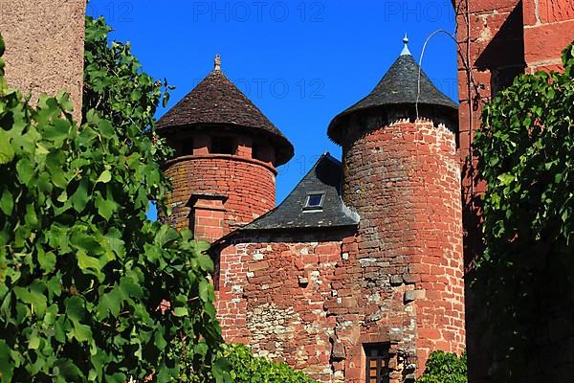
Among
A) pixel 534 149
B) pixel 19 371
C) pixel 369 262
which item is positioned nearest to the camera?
pixel 19 371

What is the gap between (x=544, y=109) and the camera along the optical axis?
25.1 feet

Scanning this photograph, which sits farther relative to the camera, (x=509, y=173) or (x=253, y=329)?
(x=253, y=329)

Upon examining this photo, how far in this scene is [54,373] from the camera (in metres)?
5.34

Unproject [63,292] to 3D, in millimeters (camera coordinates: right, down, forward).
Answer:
(-1096, 495, 5555)

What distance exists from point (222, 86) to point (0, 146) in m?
28.3

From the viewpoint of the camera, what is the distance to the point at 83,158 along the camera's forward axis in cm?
588

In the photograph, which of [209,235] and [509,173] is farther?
[209,235]

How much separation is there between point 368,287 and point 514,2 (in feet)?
53.7

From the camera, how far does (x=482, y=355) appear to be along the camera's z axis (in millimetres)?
8516

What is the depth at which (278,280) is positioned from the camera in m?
26.7

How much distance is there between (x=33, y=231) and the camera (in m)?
5.18

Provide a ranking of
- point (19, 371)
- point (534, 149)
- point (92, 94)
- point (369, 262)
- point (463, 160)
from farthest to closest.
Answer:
point (369, 262)
point (92, 94)
point (463, 160)
point (534, 149)
point (19, 371)

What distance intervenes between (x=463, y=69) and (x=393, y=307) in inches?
630

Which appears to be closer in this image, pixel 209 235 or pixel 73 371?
pixel 73 371

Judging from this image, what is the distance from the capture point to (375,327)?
25.0 m

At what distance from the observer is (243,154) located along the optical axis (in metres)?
31.3

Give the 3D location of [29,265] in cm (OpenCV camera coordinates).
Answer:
(-117, 34, 513)

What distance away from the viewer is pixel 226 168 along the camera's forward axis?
1224 inches

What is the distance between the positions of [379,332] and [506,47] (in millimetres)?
16154

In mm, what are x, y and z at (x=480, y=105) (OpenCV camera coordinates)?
(1577, -697, 9219)

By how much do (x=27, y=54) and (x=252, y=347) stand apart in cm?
2102

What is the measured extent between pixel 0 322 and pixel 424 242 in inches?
822
